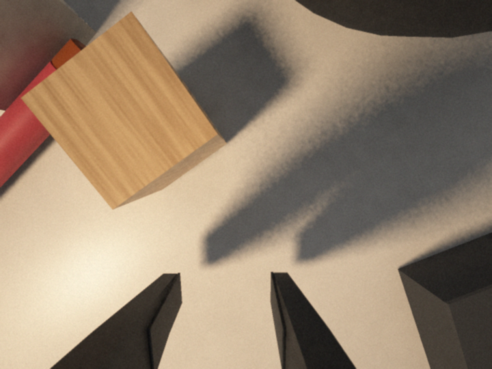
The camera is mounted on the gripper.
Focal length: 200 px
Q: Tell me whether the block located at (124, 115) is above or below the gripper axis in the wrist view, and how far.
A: 0.077 meters up
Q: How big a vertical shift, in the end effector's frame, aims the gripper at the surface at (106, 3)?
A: 0.136 meters up
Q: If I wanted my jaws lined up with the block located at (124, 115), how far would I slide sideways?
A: 0.028 meters to the left
